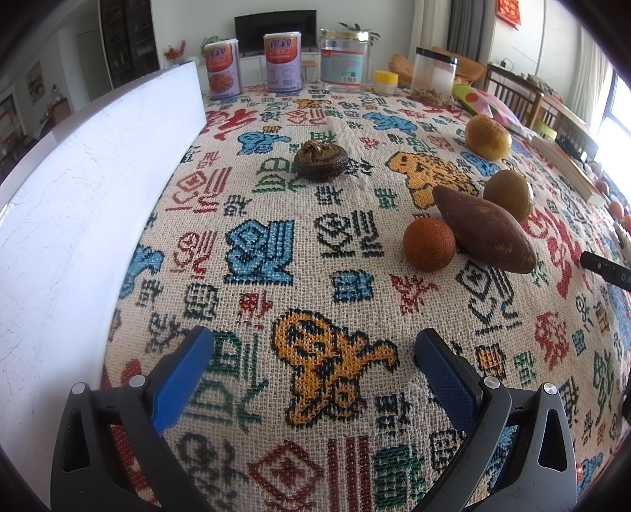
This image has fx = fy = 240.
Q: Is the distance from the camera to pixel (479, 288) smaller than the distance from the camera to pixel (173, 245)? Write 1 for yes and 0 for no.
A: 1
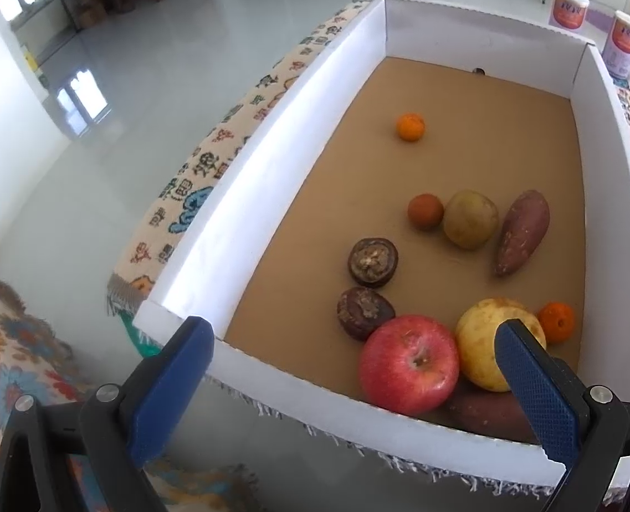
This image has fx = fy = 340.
Q: Is the distance from the camera to pixel (301, 311) smaller than the distance from the camera to pixel (101, 42)? Write 1 for yes and 0 for no.
A: 1
